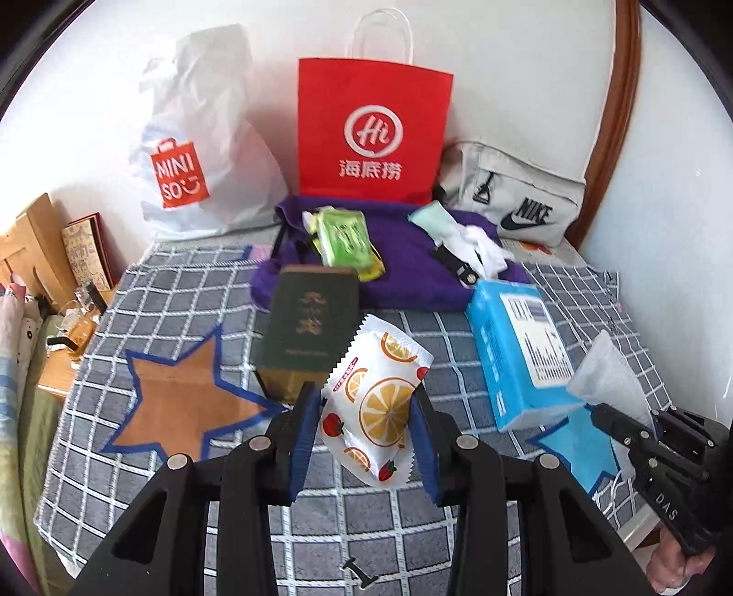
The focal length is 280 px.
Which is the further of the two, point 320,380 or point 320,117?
point 320,117

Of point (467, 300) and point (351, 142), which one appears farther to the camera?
point (351, 142)

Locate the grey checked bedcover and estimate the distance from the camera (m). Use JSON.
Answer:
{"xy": [192, 284], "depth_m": 0.323}

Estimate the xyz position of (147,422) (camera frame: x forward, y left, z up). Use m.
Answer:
(0.198, 0.206, -0.099)

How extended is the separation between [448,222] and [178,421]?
0.45m

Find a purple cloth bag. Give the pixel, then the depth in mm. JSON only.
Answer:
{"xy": [412, 271], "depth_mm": 370}

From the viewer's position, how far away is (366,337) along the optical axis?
0.13 meters

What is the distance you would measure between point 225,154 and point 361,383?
0.33 meters

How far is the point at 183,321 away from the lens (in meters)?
0.28

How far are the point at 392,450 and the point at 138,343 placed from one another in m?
0.31

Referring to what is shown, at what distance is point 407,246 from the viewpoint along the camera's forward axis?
0.41 m

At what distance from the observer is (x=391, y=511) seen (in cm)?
18.3

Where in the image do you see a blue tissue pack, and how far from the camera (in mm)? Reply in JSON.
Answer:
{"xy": [512, 353], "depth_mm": 230}

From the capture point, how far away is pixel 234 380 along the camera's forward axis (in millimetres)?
245

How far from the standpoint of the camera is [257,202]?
377mm

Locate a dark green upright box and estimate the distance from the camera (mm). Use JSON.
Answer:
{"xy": [308, 328], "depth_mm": 220}

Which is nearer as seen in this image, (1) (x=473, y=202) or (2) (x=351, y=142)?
(2) (x=351, y=142)

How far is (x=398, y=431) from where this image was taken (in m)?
0.11

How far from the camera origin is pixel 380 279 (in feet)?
1.15

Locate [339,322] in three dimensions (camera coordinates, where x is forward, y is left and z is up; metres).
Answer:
(0.228, 0.019, -0.003)

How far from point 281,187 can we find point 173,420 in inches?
14.52
